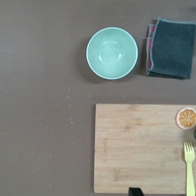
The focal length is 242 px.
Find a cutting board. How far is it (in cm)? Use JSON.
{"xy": [140, 148], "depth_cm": 62.5}
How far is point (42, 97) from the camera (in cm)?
62.9
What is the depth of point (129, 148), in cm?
62.5
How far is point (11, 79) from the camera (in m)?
0.626
